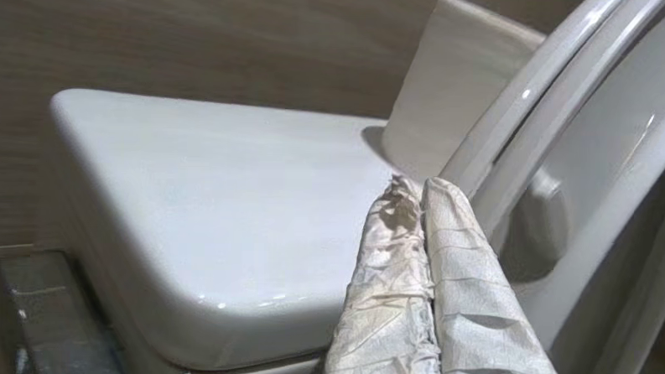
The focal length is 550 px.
point [146, 10] observed depth: 38.3 cm
lens-to-tank at [207, 205] distance: 21.4 cm
further back: point [321, 185] or point [532, 195]: point [321, 185]
farther-by point [392, 154] vs point [171, 344]: 15.7 cm
estimated depth of point [113, 256]: 20.2 cm
camera-to-point [313, 190] distance: 25.9 cm
